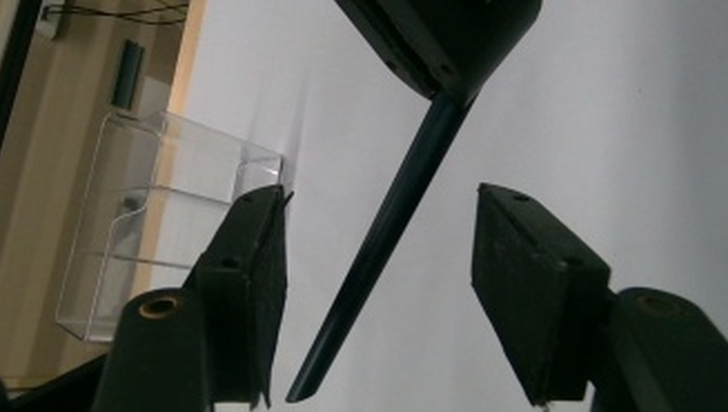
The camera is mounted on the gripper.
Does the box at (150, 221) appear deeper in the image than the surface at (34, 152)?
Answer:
no
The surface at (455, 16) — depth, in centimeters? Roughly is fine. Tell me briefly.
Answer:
Measured from the camera, the surface at (455, 16) is 8 centimeters away.
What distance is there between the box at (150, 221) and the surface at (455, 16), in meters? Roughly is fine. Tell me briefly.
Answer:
distance from the box at (150, 221) to the surface at (455, 16) is roughly 0.22 meters
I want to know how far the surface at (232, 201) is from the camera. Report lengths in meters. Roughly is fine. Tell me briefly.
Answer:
The camera is separated from the surface at (232, 201) by 0.29 meters.
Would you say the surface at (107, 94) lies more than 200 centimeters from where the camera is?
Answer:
no
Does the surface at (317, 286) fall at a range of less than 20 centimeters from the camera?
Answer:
no
